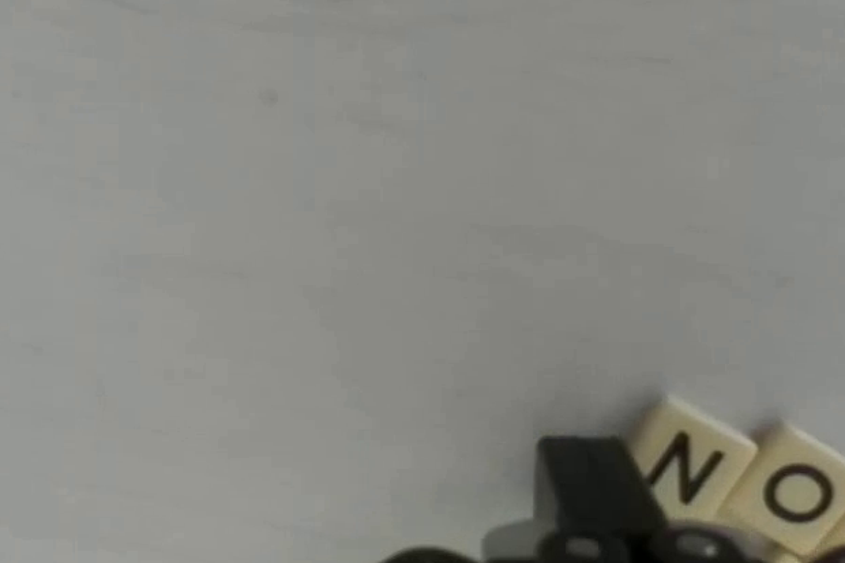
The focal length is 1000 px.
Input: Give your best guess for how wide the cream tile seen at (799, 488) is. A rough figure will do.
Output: About 2 centimeters, judging by the image.
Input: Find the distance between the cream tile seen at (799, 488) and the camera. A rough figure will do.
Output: The camera is 17 centimeters from the cream tile seen at (799, 488).
